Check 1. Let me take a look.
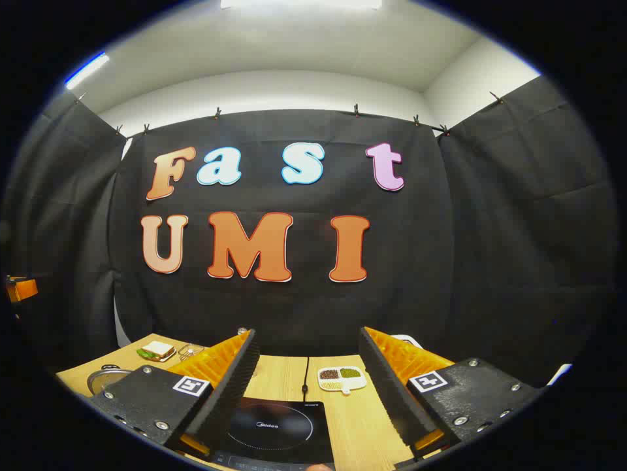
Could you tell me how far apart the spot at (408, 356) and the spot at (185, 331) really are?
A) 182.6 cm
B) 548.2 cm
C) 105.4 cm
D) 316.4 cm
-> C
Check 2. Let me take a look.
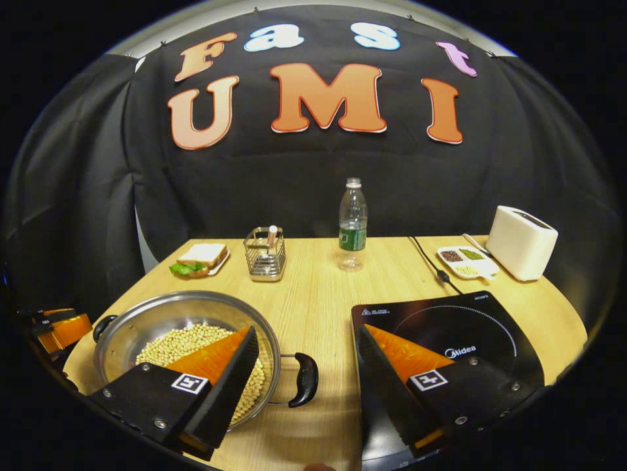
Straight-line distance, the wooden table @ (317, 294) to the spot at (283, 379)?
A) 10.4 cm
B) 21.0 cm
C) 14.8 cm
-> B
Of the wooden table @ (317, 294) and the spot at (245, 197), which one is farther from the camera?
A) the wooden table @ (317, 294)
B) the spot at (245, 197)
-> B
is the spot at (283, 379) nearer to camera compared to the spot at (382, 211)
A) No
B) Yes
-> B
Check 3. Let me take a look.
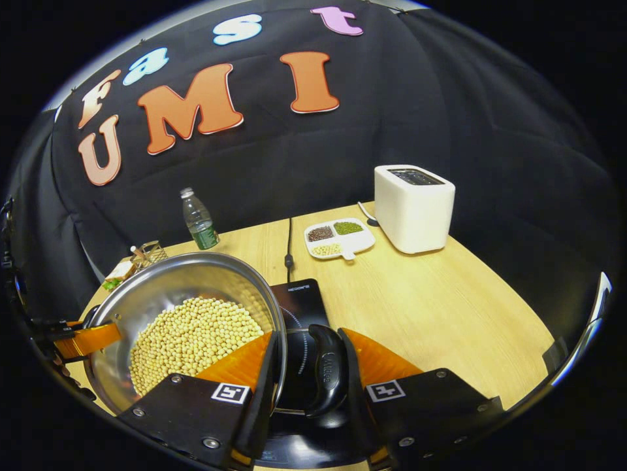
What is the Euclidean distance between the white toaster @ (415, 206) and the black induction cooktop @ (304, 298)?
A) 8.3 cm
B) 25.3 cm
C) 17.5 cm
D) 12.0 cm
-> B
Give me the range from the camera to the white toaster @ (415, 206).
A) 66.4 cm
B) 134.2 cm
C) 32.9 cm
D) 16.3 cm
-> C
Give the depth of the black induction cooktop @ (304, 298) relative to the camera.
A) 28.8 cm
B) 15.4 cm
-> A
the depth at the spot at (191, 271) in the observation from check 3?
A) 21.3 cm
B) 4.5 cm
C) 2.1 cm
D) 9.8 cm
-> A
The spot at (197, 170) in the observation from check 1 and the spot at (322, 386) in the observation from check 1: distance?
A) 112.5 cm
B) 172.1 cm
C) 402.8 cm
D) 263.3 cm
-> A
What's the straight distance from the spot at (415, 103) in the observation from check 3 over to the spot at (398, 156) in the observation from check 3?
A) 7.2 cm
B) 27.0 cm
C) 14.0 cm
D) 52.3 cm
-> B
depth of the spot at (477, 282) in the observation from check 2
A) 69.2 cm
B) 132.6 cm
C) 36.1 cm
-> C
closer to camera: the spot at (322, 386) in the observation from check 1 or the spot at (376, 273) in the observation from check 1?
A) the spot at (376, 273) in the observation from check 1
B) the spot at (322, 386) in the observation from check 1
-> B
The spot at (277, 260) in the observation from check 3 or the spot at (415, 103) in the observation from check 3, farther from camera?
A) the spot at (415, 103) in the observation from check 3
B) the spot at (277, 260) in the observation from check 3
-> A
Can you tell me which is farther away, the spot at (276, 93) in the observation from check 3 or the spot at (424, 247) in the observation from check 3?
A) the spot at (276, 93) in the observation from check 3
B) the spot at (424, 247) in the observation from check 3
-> A
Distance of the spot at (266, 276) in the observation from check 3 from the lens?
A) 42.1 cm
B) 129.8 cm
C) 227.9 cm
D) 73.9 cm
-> A
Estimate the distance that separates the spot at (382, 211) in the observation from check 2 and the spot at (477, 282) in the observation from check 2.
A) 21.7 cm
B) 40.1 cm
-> B
